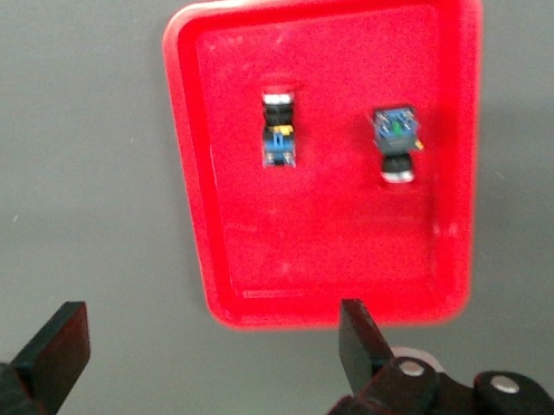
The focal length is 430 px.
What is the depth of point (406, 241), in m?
0.45
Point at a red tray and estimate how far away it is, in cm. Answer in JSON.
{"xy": [309, 235], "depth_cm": 45.5}
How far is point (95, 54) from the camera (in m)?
0.42
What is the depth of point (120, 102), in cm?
42.9
